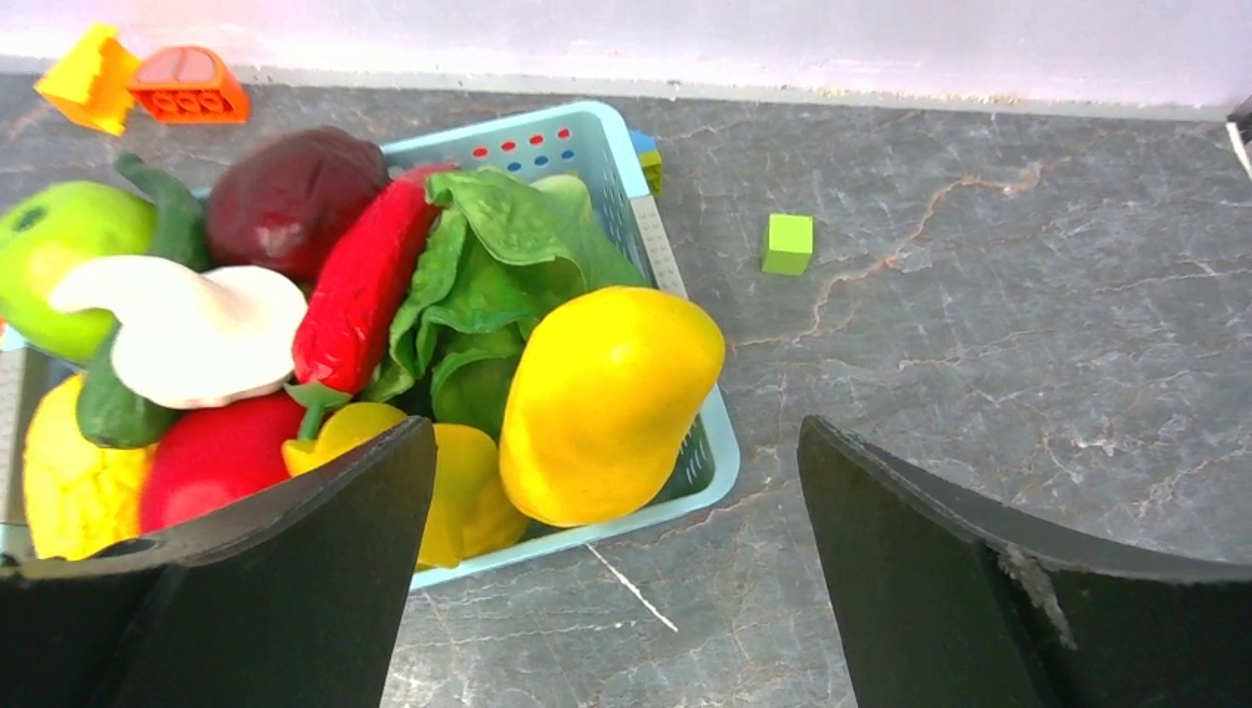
**After a horizontal flip of the picture, which one should I tell a viewer is the leftmost, the green cube located at <789, 235> or the red fruit located at <219, 450>?**
the green cube

**Stretching a string straight from the camera to each, which of the green cube located at <789, 235> or the red fruit located at <219, 450> needs more string?**
the green cube

**If you numbered the red fruit located at <219, 450> and the green cube located at <789, 235> from right to left, which would get number 1: the red fruit located at <219, 450> or the green cube located at <789, 235>?**
the green cube

**If a ripple spread out evenly in all directions from the camera, which object would it pass first, the red fruit located at <219, 450> or the green cube located at <789, 235>?**
the red fruit

